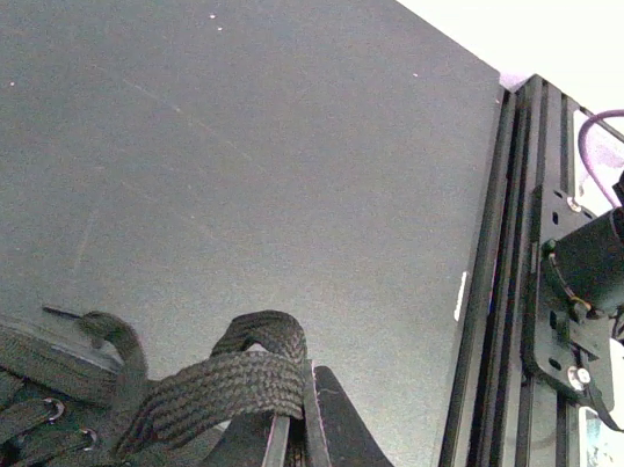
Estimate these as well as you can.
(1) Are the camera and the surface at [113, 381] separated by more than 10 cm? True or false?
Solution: True
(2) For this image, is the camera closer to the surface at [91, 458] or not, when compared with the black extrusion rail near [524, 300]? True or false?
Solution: True
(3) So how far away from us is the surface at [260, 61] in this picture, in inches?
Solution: Roughly 13.9 in.
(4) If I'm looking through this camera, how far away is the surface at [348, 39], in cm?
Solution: Its depth is about 42.6 cm.
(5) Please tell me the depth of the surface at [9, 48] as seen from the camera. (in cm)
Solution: Estimated at 25.9 cm.
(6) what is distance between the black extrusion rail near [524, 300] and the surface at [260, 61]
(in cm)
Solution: They're about 26.8 cm apart.
